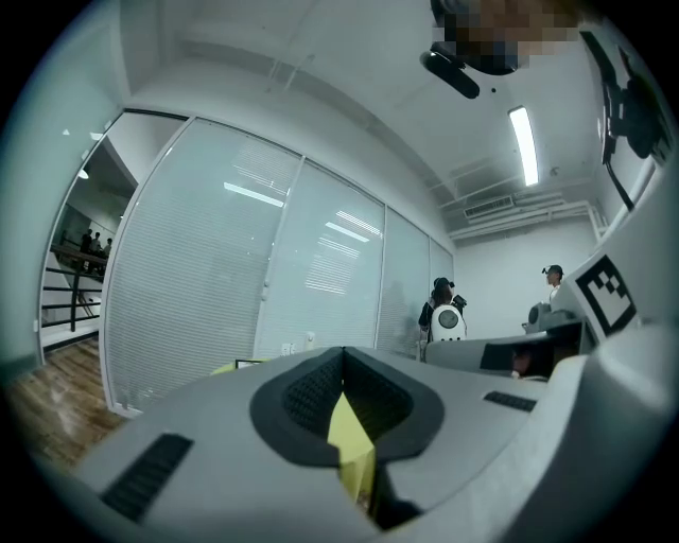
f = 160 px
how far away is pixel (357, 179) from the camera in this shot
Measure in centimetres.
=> 155.2 centimetres.
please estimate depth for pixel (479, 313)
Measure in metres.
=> 2.293 metres.
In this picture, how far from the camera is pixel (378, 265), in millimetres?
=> 1576 millimetres.
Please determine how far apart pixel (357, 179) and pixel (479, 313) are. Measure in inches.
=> 116.8 inches.
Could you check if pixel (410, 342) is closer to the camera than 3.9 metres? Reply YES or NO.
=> YES.
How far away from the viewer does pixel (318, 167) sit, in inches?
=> 51.3 inches.
